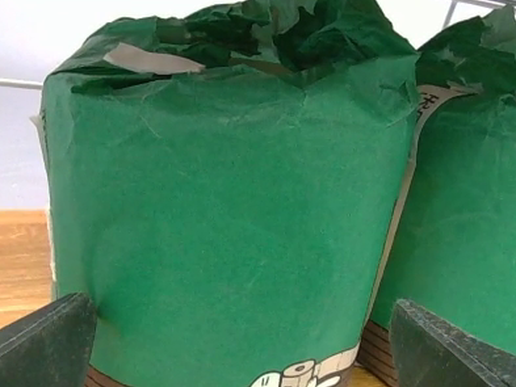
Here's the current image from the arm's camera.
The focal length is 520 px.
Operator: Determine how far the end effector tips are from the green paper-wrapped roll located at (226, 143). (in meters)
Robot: Around 0.052 meters to the green paper-wrapped roll located at (226, 143).
